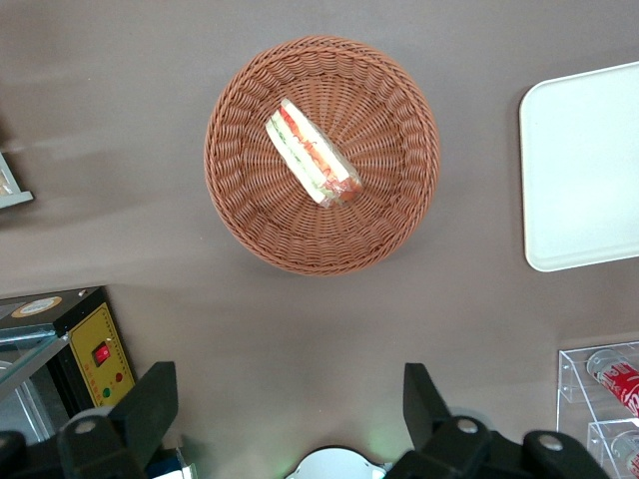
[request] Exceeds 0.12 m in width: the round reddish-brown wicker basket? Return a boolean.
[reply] true
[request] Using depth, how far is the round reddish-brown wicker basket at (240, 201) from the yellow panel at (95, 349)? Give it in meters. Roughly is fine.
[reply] 0.31
